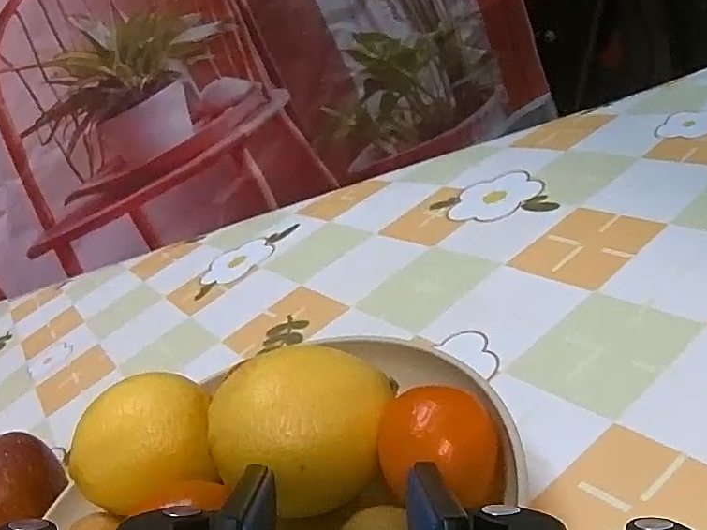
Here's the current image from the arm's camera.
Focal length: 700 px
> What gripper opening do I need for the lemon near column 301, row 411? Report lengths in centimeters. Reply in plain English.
5.3 centimetres, roughly.
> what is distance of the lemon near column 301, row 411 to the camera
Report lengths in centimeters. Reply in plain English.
I'd say 20.4 centimetres.
